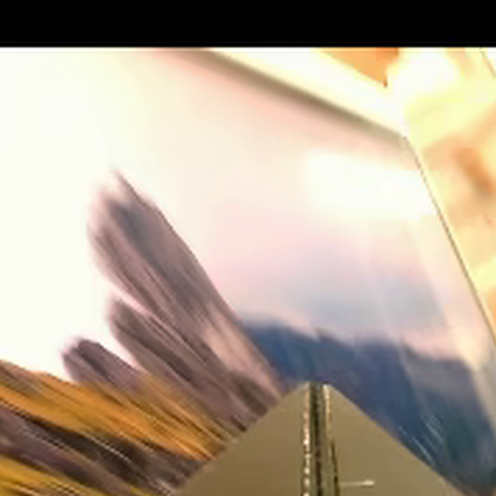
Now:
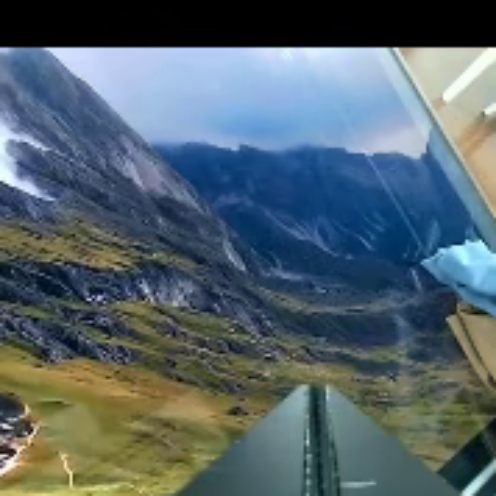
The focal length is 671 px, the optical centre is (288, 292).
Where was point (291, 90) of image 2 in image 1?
[369, 281]
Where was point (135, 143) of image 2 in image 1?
[223, 315]
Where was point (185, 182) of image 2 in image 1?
[264, 362]
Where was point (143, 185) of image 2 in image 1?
[227, 362]
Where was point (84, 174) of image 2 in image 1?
[177, 345]
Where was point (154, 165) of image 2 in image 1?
[239, 341]
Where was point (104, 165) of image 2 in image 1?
[195, 338]
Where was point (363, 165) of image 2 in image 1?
[427, 367]
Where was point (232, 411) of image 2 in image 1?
out of view
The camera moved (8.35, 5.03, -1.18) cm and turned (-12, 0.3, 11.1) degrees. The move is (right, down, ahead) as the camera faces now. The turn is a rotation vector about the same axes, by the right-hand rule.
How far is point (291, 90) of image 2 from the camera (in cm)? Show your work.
Same point in image 1: (369, 281)
Lens distortion: small
Corrected for the turn = (369, 281) rotated by (12, -0.3, -11.1) degrees = (350, 123)
Disparity in x = 350 − 291 = 59 px
Pixels from centre = 350 − 288 = 62 px
Depth = (focal length × move right − pixels from centre × move ahead) ÷ disparity = (671 × 8.35 − 62 × (-1.18)) ÷ 59 = (5602.85 − (-73.16)) ÷ 59 = 5676.01 ÷ 59 = 96.2 cm
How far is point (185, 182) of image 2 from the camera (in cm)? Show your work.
Same point in image 1: (264, 362)
Lens distortion: small
Corrected for the turn = (264, 362) rotated by (12, -0.3, -11.1) degrees = (261, 225)
Disparity in x = 261 − 185 = 76 px
Pixels from centre = 261 − 288 = -27 px
Depth = (focal length × move right − pixels from centre × move ahead) ÷ disparity = (671 × 8.35 − (-27) × (-1.18)) ÷ 76 = (5602.85 − 31.86) ÷ 76 = 5570.99 ÷ 76 = 73.3 cm
